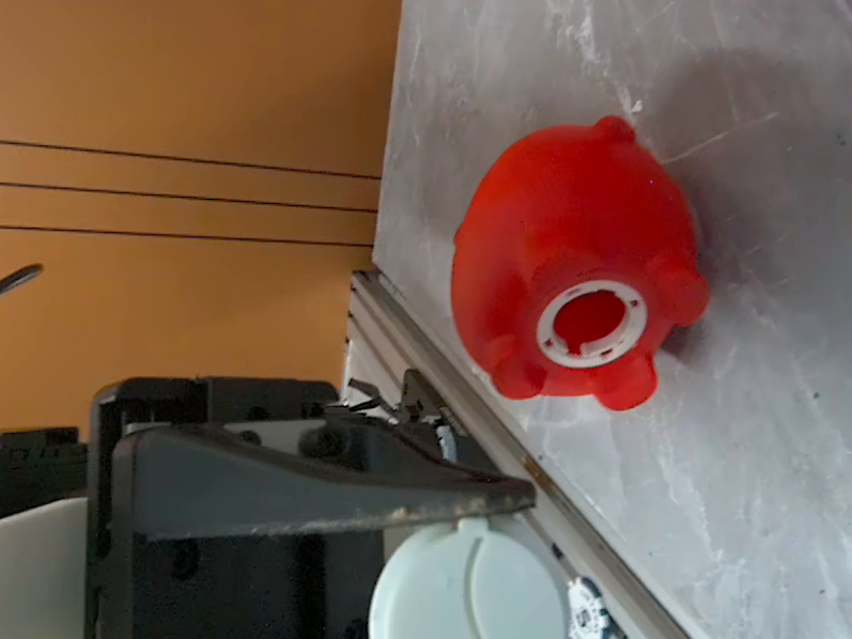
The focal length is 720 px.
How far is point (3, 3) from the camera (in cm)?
60.0
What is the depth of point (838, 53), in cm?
26.1
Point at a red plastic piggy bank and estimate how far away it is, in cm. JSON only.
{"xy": [575, 274], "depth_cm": 26.9}
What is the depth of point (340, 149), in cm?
75.7
